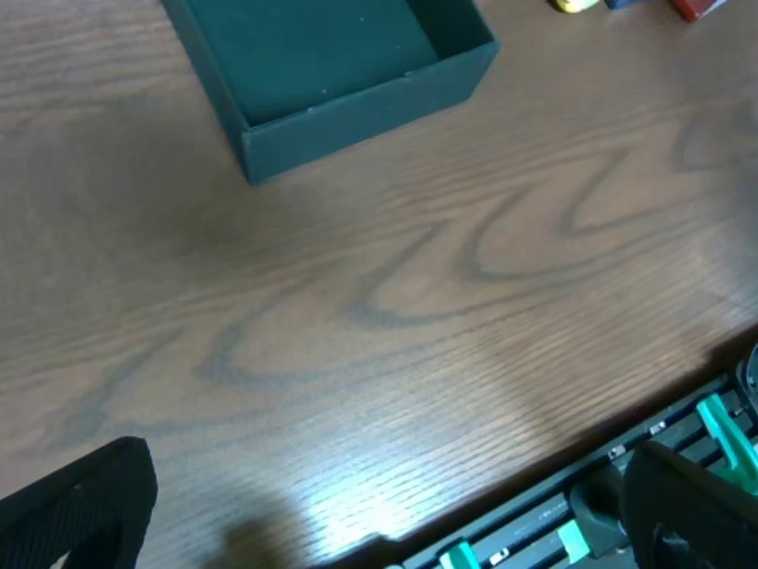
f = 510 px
What is the two-direction offset between the gripper axis and the dark teal matte cardboard box near [322, 70]? Tell me briefly.

Approximately 51 millimeters to the left and 45 millimeters up.

What's the approach distance from the fingertips to the dark teal matte cardboard box near [322, 70]? Tell me briefly.

Approximately 392 millimeters.

